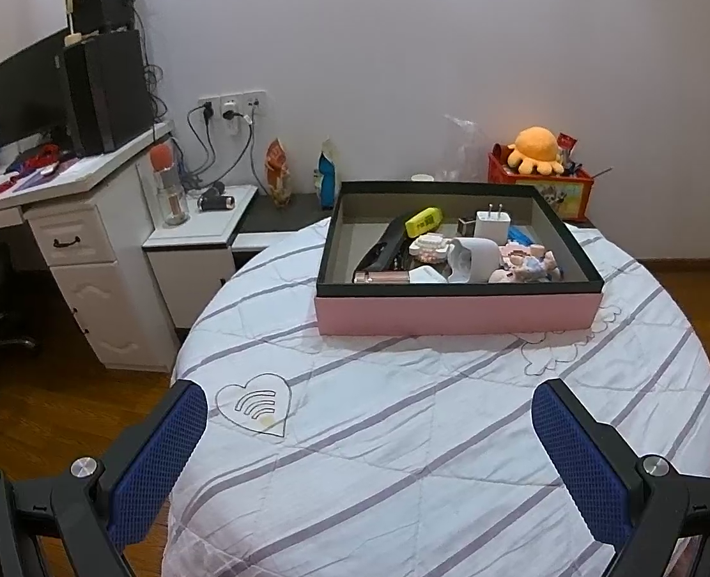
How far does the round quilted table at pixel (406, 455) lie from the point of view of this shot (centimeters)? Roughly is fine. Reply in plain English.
27 centimeters or so.

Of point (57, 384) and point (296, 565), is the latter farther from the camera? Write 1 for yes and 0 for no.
0

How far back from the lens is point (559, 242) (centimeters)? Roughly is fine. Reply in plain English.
The camera is 43 centimeters from point (559, 242).

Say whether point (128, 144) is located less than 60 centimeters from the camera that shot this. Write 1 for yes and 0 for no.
0

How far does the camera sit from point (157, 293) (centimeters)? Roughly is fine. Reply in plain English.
The camera is 121 centimeters from point (157, 293).

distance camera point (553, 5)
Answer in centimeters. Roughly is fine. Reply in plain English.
I'd say 94 centimeters.

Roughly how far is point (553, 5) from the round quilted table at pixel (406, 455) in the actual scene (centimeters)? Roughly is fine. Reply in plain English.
Looks like 141 centimeters.

